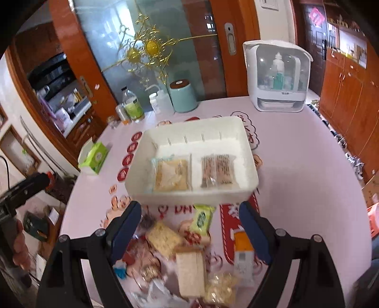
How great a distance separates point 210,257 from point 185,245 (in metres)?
0.065

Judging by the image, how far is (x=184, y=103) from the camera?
1.948 ft

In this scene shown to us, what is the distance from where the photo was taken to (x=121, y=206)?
0.400 metres

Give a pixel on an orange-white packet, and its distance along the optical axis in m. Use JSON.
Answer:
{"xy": [242, 251], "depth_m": 0.246}

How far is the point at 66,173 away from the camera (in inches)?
46.81

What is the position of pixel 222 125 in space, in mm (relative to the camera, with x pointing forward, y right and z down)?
(432, 101, -115)

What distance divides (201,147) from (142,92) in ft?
1.569

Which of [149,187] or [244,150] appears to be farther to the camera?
[149,187]

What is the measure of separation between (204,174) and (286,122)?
41.1cm

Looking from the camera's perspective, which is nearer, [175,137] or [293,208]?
[293,208]

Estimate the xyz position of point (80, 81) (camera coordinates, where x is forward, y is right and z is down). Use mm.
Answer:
(566, -646, -482)

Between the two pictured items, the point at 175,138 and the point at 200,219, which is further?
the point at 175,138

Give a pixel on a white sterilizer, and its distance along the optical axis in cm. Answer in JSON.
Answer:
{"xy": [277, 75], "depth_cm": 40.0}

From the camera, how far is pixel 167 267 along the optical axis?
26.8 cm

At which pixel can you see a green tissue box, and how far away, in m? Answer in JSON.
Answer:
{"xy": [95, 157], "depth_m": 0.508}

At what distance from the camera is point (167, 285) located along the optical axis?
23.9cm

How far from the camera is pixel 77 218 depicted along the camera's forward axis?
0.399 meters

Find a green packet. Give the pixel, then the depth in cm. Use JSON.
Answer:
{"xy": [203, 219], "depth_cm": 31.5}

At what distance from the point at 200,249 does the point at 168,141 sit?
361 millimetres

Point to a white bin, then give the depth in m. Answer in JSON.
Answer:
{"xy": [189, 197], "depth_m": 0.306}

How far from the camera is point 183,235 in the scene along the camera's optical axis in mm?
314

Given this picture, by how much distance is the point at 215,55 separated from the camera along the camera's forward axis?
0.517 m

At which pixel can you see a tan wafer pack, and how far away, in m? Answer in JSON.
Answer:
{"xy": [190, 270], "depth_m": 0.231}
